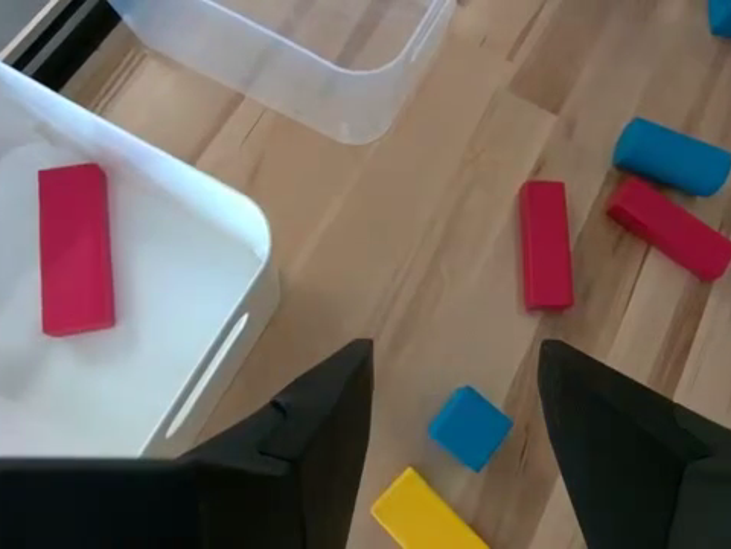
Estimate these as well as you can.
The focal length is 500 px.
The blue block near (471, 426) right of the gripper? Return a boolean.
Answer:
True
Should the hand be moved left or right to match up with the red block near (75, 238)?
Answer:
Left
Please tell me the depth of the blue block near (471, 426) as seen from the camera.
Answer:
0.241m
The red block near (75, 238): still ahead of the fingertips after they advance 0.3m in the direction they face? Return a boolean.
Answer:
False
